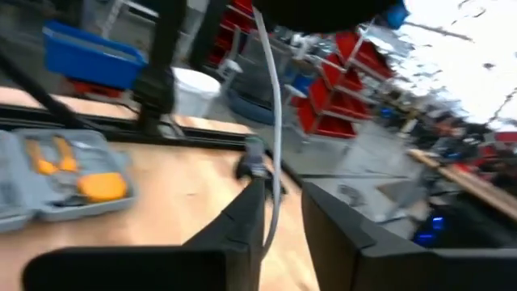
Along the gripper's forward direction, how far do the fingertips have left to the tool tray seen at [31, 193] in millimeters? Leave out the unit.
193
How far do the fingertips need to slide left or right to match up with the tool tray in millimeters?
304 to the left
According to the camera on the gripper, do we move up or down to point at the tool tray?
down
